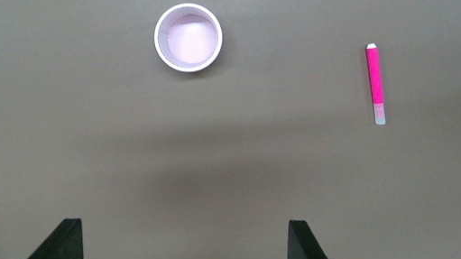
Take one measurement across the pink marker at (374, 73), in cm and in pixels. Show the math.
True span ≈ 13.4 cm
Edges: (371, 43), (381, 124)
Span in pixels = √((381 - 371)² + (124 - 43)²) = 82 px
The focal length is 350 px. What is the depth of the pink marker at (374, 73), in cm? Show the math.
Depth = focal length · true span / span in pixels = 350 · 13.4 / 82 = 57.2 cm
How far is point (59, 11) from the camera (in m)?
0.55
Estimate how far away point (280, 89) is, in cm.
56.9
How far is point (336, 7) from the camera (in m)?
0.55
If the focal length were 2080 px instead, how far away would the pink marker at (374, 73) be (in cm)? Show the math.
Depth = focal length · true span / span in pixels = 2080 · 13.4 / 82 = 339.9 cm
